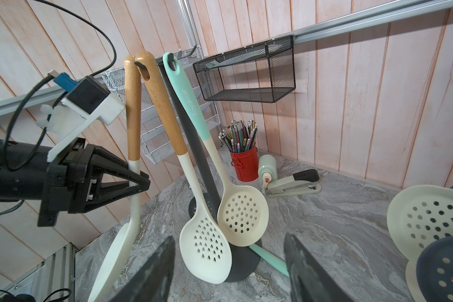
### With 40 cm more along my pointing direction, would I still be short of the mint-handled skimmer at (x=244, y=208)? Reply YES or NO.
NO

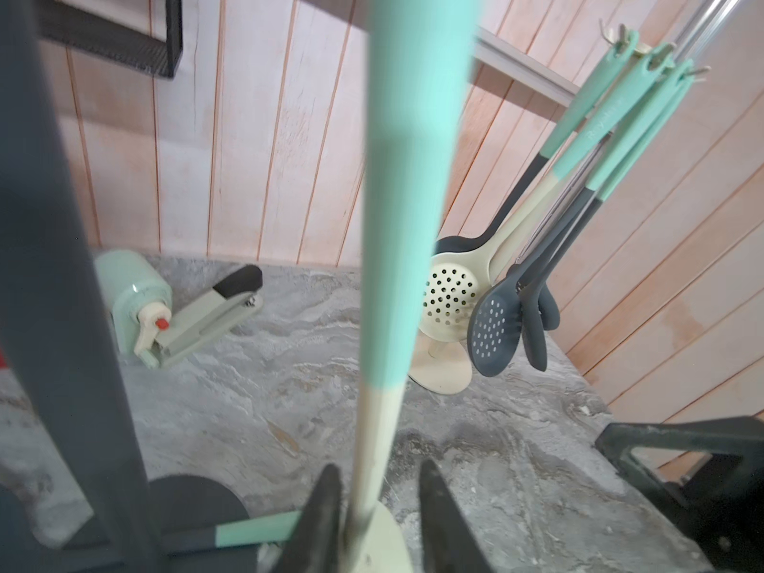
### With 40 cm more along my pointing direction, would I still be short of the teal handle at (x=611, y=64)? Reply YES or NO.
NO

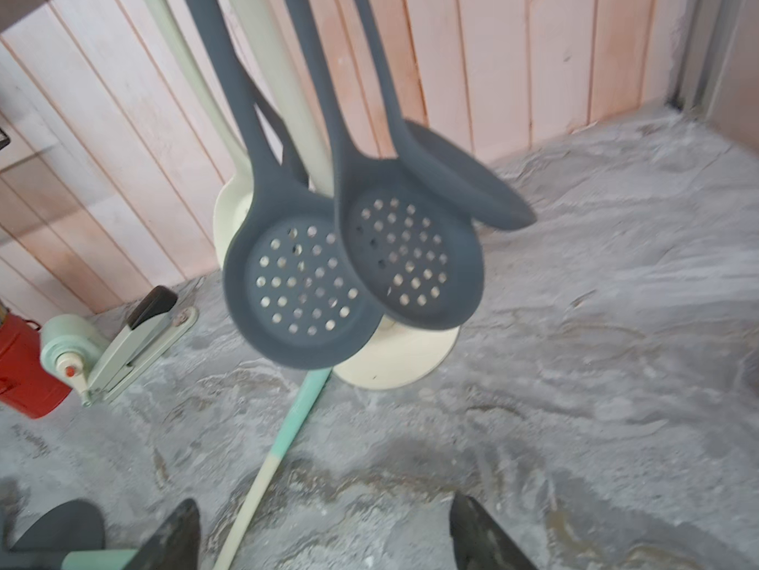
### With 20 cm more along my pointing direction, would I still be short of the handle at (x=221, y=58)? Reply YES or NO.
NO

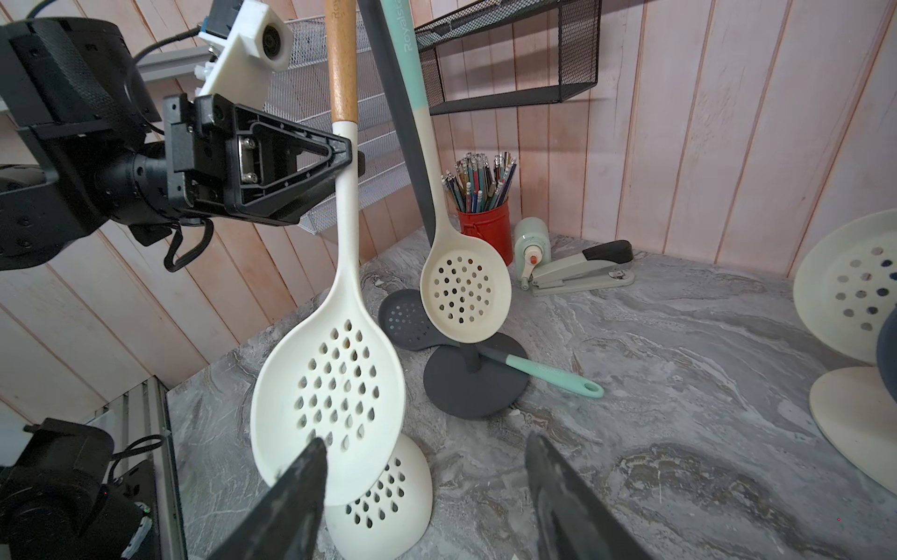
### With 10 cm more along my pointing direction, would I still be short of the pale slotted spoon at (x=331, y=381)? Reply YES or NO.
NO

